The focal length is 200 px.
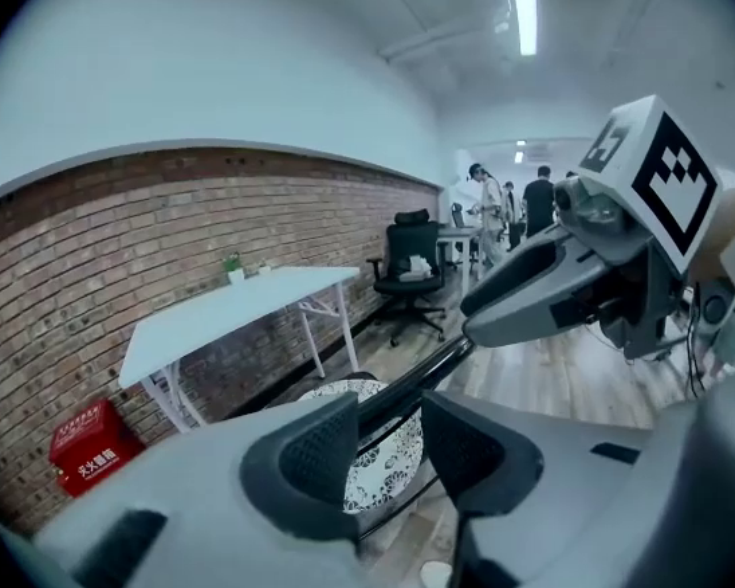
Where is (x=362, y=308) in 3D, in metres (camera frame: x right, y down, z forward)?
(-0.045, 0.130, 1.850)

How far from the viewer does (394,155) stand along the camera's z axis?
1782 mm

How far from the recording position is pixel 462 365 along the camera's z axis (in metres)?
1.194

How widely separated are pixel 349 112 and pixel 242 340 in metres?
1.732

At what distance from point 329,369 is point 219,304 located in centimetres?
96.0

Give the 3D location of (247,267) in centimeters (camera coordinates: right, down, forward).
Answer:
(-64.6, -14.0, 101.0)

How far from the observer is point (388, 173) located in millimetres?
1945

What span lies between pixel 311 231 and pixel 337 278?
725 mm

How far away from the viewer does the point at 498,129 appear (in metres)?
2.230

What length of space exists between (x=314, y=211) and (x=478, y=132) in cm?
311.2

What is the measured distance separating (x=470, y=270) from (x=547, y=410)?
9.061ft

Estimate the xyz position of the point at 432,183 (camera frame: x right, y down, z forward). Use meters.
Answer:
(0.922, -1.621, 2.620)

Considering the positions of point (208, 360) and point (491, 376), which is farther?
point (491, 376)

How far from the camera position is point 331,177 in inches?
54.41

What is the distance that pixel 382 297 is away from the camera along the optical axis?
209.8 cm

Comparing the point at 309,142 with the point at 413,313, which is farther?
the point at 413,313

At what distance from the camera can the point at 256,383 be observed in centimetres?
108.8

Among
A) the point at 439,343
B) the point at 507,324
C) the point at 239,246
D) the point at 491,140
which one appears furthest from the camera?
the point at 491,140

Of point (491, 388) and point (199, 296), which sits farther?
point (491, 388)

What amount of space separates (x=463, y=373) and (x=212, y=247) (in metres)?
1.555

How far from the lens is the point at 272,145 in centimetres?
89.3

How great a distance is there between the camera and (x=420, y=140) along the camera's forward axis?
2204 millimetres

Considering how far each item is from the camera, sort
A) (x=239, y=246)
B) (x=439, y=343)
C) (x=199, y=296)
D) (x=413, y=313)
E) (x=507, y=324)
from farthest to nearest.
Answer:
(x=413, y=313)
(x=439, y=343)
(x=239, y=246)
(x=199, y=296)
(x=507, y=324)
